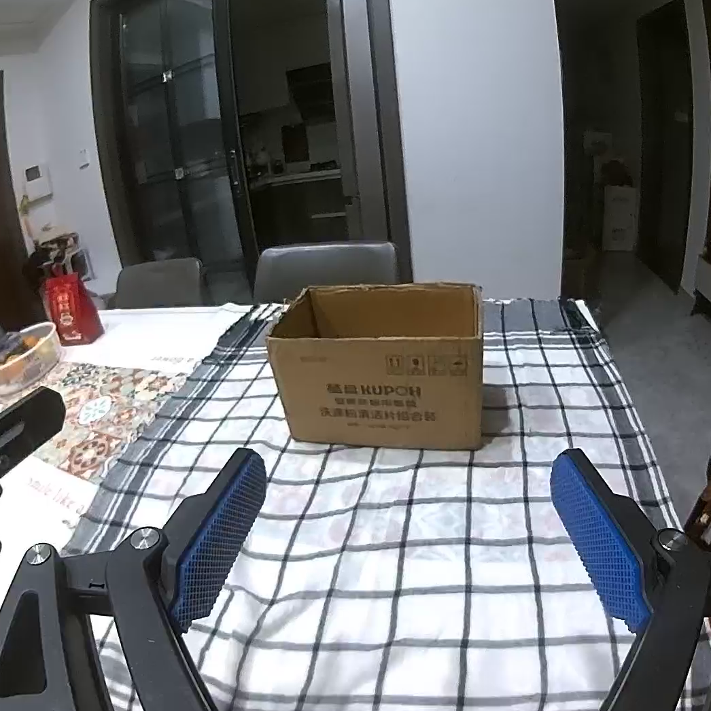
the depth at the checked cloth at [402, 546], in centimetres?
approx. 36.1 cm
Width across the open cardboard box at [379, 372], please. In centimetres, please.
approx. 22.9 cm
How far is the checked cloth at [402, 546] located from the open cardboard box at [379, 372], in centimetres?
approx. 17.7 cm
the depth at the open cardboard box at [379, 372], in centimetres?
approx. 43.0 cm
